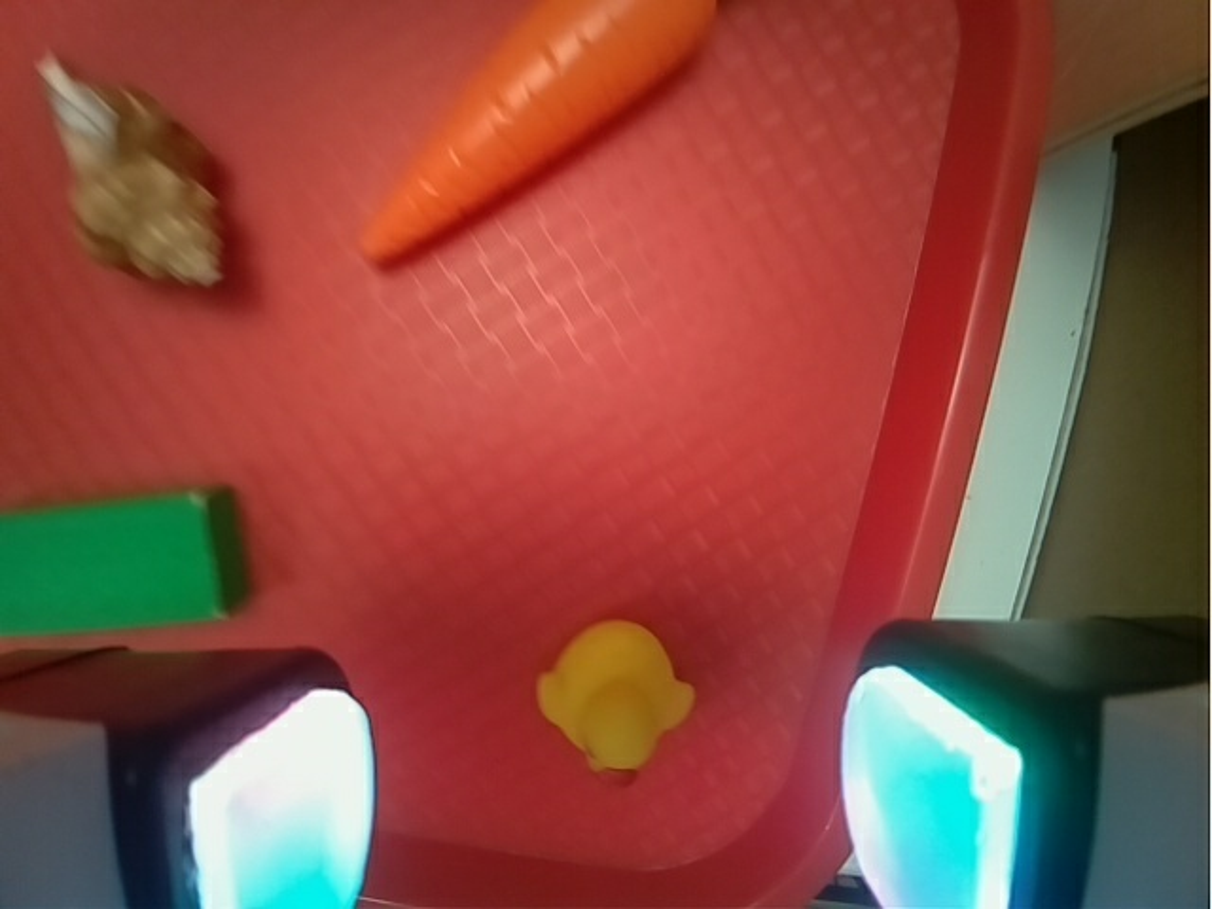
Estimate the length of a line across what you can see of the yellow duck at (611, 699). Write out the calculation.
Physical span ≈ 3.1 cm
Edge pixels: (570, 741), (664, 647)
Apparent span = √((664 − 570)² + (741 − 647)²) = 133 px
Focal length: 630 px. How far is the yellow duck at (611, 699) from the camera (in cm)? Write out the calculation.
Distance from the camera = focal length × physical span / apparent span = 630 × 3.1 / 133 = 14.7 cm
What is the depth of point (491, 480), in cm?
15.1
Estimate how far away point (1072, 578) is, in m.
0.164
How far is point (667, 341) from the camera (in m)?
0.151
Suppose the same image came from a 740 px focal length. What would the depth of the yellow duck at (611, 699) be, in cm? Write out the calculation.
Distance from the camera = focal length × physical span / apparent span = 740 × 3.1 / 133 = 17.2 cm
